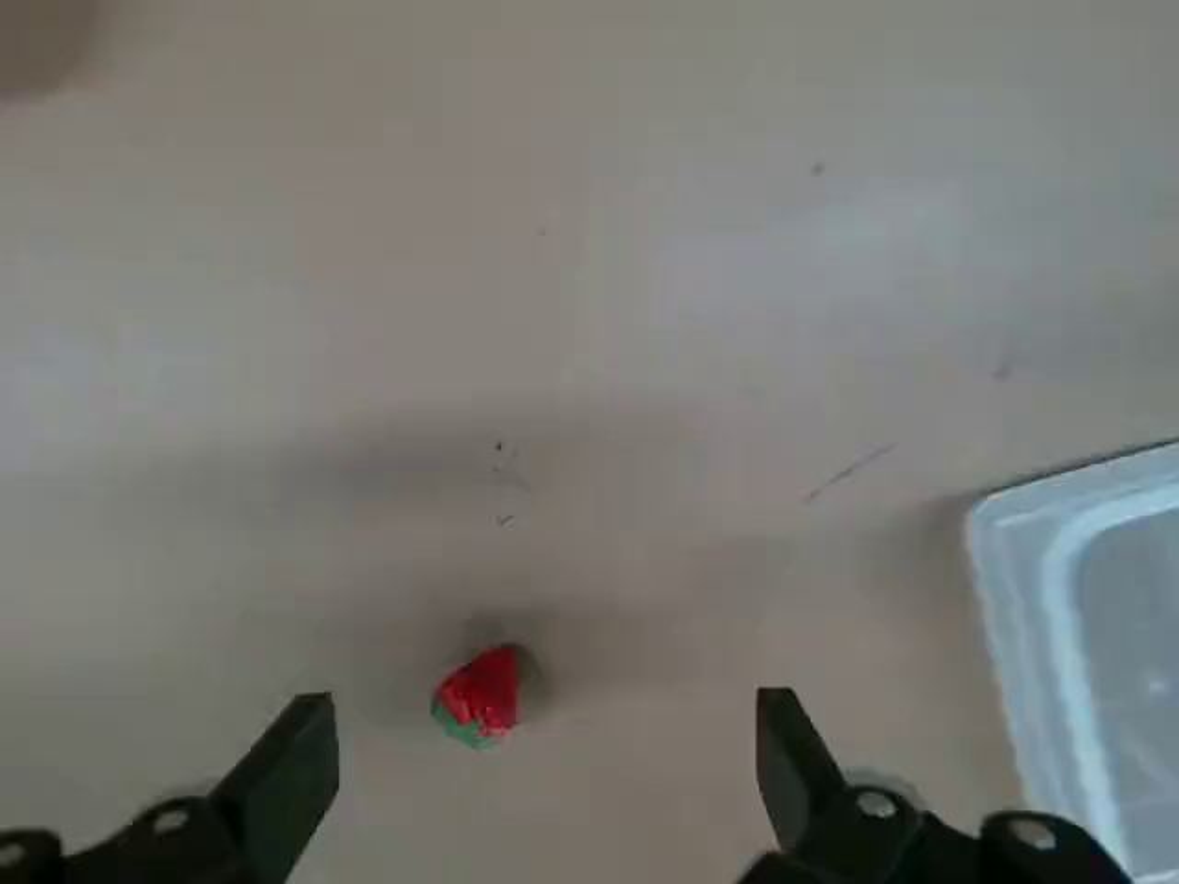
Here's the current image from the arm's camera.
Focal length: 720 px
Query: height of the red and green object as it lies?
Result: 25 mm
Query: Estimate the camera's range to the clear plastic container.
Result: 271 mm
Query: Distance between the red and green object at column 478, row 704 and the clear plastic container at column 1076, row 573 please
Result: 232 mm
